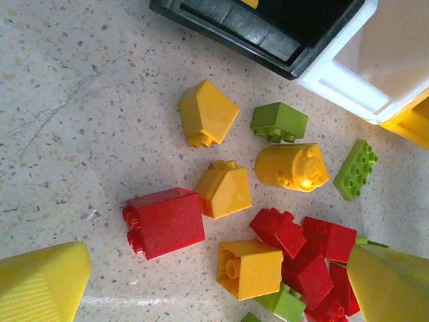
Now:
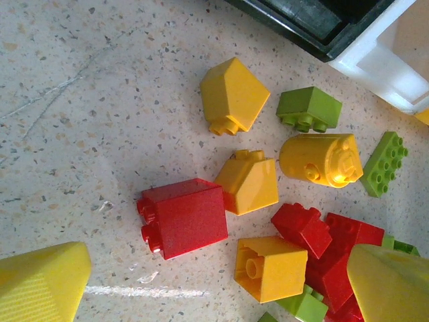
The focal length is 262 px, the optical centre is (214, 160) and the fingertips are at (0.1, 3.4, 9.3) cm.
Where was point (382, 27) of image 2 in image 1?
[336, 50]
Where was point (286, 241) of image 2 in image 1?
[265, 243]
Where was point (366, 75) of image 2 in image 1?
[329, 90]
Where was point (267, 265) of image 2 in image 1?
[243, 265]
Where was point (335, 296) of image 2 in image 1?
[312, 293]
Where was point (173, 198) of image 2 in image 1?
[153, 204]
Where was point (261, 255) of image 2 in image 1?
[238, 256]
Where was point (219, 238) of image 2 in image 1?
[197, 239]
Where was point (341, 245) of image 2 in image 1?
[316, 245]
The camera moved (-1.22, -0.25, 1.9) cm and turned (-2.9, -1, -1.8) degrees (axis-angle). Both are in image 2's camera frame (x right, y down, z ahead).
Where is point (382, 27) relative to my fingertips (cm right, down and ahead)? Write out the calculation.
Same point in image 1: (336, 50)
Lens distortion: small
Corrected for the turn = (336, 50) rotated by (2.9, 1, 1.8) degrees = (348, 37)
Shift in x = 348 − 382 = -34 px
Pixels from centre = 348 − 214 = 134 px
Depth = (focal length × move right − pixels from centre × move ahead) ÷ shift = (262 × (-1.22) − 134 × 1.9) ÷ (-34) = (-319.64 − 254.6) ÷ (-34) = -574.24 ÷ (-34) = 16.9 cm
Right of the camera ≈ 11.0 cm
Down from the camera ≈ -8.7 cm
From the fingertips = (right, down, depth) − fingertips = (11.0, -8.7, 16.9) − (0.1, 3.4, 9.3) = (10.9, -12.1, 7.6) cm
Between the fingers? no
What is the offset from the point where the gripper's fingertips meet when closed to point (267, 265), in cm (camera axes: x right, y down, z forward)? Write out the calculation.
Same point in image 1: (243, 265)
Lens distortion: small
Corrected for the turn = (243, 265) rotated by (2.9, 1, 1.8) degrees = (244, 251)
Shift in x = 244 − 267 = -23 px
Pixels from centre = 244 − 214 = 30 px
Depth = (focal length × move right − pixels from centre × move ahead) ÷ shift = (262 × (-1.22) − 30 × 1.9) ÷ (-23) = (-319.64 − 57) ÷ (-23) = -376.64 ÷ (-23) = 16.4 cm
Right of the camera = (x − centre x) × depth ÷ focal length = (267 − 214) × 16.4 ÷ 262 = 3.3 cm
Down from the camera = (y − centre y) × depth ÷ focal length = (265 − 160) × 16.4 ÷ 262 = 6.6 cm
From the fingertips = (right, down, depth) − fingertips = (3.3, 6.6, 16.4) − (0.1, 3.4, 9.3) = (3.2, 3.2, 7.1) cm
Between the fingers? no
